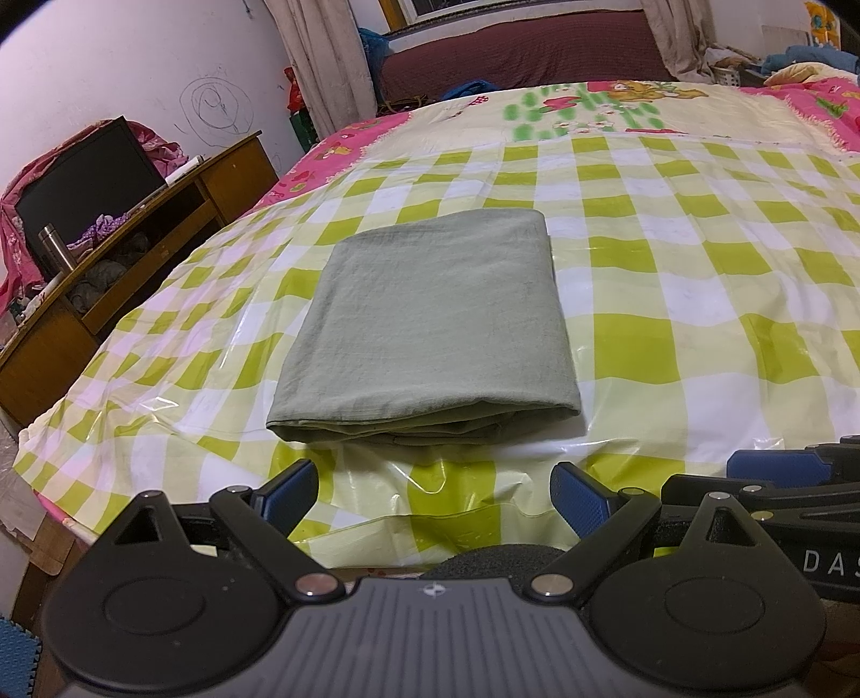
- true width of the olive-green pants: 0.18 meters
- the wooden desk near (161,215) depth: 1.12 meters
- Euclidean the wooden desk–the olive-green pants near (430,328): 1.40 meters
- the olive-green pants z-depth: 0.26 meters
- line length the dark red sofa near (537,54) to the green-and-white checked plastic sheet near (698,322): 2.09 meters
